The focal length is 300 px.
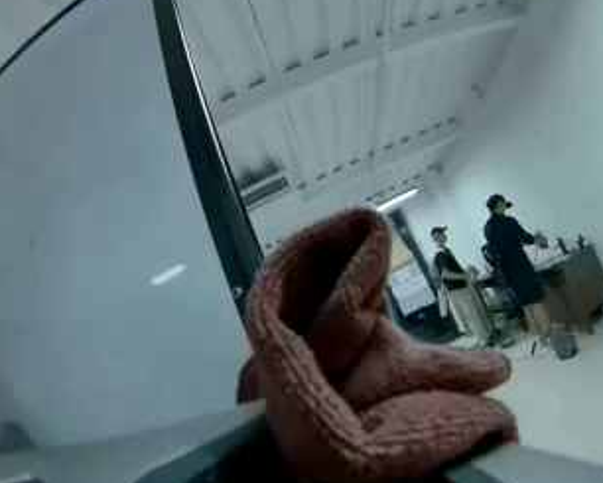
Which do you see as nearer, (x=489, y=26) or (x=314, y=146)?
(x=489, y=26)

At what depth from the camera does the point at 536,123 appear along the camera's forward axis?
2130 mm

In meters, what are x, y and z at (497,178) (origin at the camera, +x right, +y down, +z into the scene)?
(2.270, -0.757, 3.019)

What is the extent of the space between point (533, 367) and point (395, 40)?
2858 millimetres

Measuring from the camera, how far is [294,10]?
1.49 m

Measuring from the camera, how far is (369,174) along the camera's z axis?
3.43 m

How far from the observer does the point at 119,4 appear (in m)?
0.27

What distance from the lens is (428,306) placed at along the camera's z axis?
3.93 meters

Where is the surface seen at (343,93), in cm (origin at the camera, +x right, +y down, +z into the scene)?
(33.4, -122.0, 229.7)

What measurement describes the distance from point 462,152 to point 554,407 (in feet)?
10.37

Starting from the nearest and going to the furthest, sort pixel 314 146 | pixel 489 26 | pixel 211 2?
pixel 211 2 → pixel 489 26 → pixel 314 146

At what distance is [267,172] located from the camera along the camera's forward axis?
2.92 metres

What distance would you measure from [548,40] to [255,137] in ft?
8.16

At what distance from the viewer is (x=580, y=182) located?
1.90 m

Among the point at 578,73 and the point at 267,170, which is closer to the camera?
the point at 578,73

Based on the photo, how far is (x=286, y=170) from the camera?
301.9 centimetres

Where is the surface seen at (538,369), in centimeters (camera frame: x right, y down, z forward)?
(196.3, 106.5, 191.4)

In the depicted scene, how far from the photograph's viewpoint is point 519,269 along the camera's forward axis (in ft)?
7.07

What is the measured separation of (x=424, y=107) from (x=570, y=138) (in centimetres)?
148.1

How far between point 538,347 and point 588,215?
1326 millimetres

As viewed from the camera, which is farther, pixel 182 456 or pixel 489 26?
pixel 489 26

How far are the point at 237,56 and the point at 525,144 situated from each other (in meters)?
2.67

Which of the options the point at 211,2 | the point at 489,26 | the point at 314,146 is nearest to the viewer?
the point at 211,2
